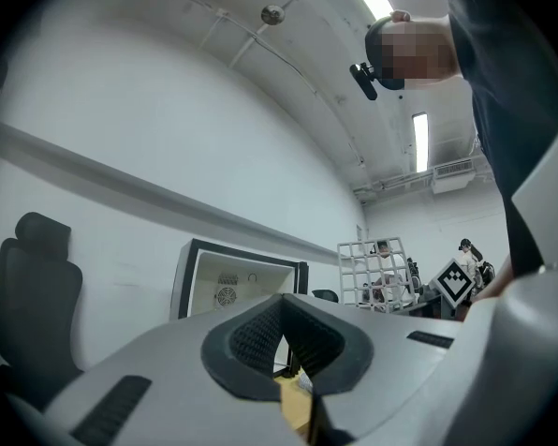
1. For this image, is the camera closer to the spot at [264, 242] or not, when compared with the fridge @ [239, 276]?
no
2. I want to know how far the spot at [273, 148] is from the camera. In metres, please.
Its depth is about 1.227 metres.
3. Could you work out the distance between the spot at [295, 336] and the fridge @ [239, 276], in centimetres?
Roughly 57.1 centimetres in a straight line.
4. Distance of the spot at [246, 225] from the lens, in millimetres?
The depth is 976 millimetres.
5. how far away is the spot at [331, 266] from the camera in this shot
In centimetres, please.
182.8 centimetres.
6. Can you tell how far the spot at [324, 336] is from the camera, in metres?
0.061 metres.
